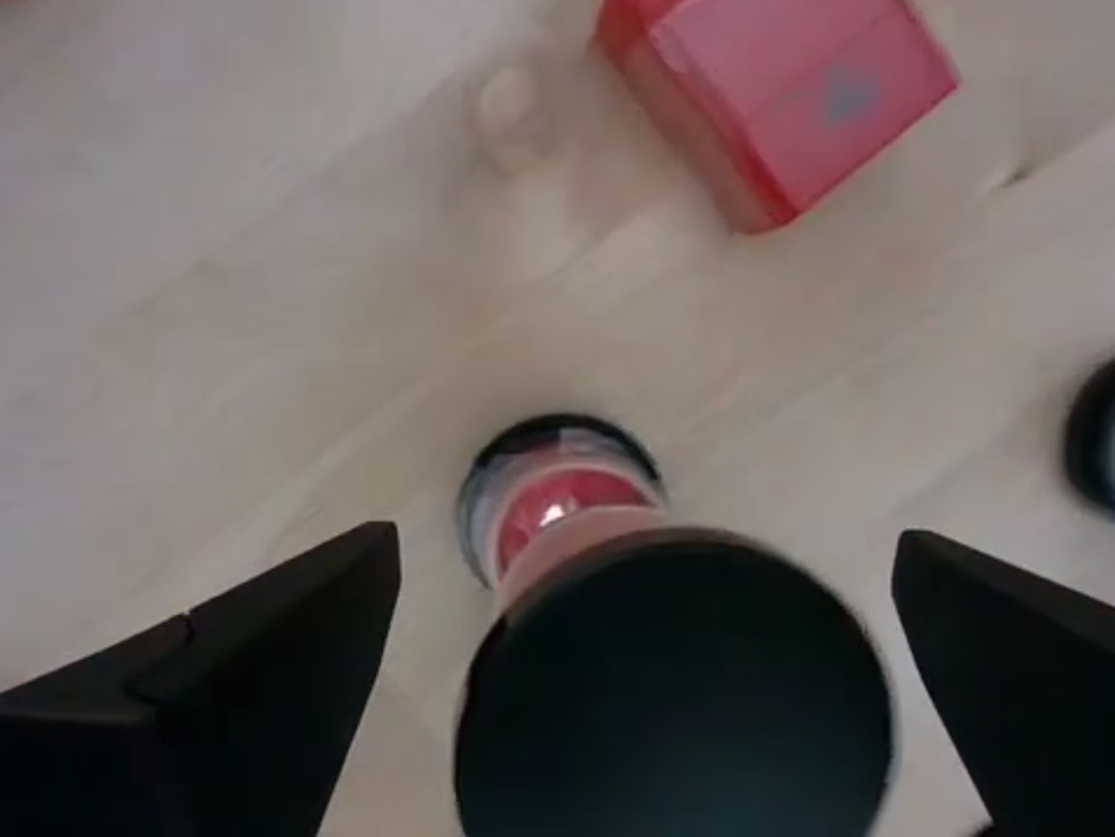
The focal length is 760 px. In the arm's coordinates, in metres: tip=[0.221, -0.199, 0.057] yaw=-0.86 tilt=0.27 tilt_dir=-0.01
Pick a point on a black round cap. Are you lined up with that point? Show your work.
Black round cap: pixel (676, 714)
Going straight down, the gripper lands at: (642, 557)
Error right in the picture ≈ -0.006 m, after correcting for the viewing angle (in raw pixels, the point is right of the landing spot)
Error up in the picture ≈ -0.003 m
Picture right, in the arm's axes = (cos(yaw), sin(yaw)) = (cos(-0.86), sin(-0.86)) = (0.652, -0.758)
Picture up, in the arm's axes = (-sin(yaw), cos(yaw)) = (0.758, 0.652)
Move = error right × picture right + error up × picture up = -0.006 × (0.652, -0.758) + (-0.003) × (0.758, 0.652) = (-0.006, 0.003) m
New position = tip + move = (0.221, -0.199) + (-0.006, 0.003) = (0.215, -0.196) m
Length of the move = √((-0.006)² + 0.003²) = 0.007 m
Lined up (within 0.02 m)? 0.007 < 0.02, so yes
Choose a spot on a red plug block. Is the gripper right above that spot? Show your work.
Red plug block: pixel (786, 82)
Going straight down, the gripper lands at: (642, 557)
Error right in the picture ≈ 0.037 m
Error up in the picture ≈ 0.078 m
Picture right, in the arm's axes = (cos(yaw), sin(yaw)) = (cos(-0.86), sin(-0.86)) = (0.652, -0.758)
Picture up, in the arm's axes = (-sin(yaw), cos(yaw)) = (0.758, 0.652)
Move = error right × picture right + error up × picture up = 0.037 × (0.652, -0.758) + 0.078 × (0.758, 0.652) = (0.083, 0.023) m
New position = tip + move = (0.221, -0.199) + (0.083, 0.023) = (0.304, -0.176) m
Length of the move = √(0.083² + 0.023²) = 0.086 m
Lined up (within 0.02 m)? 0.086 ≥ 0.02, so no
